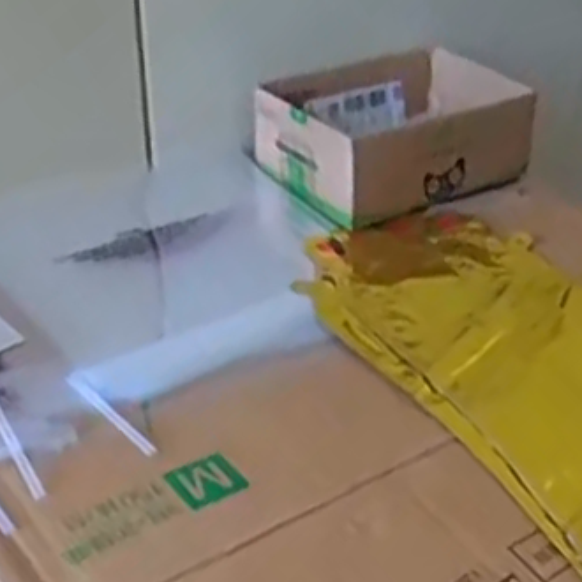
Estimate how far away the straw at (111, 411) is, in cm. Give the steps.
Endpoints: (69, 376), (155, 455)
True size ≈ 6.4 cm
Size in pixels = sqrt((155 - 69)^2 + (455 - 376)^2) = 117 px
Focal length ≈ 1050 px
Depth = focal length * true size / size in pixels = 1050 * 6.4 / 117 = 57.4 cm
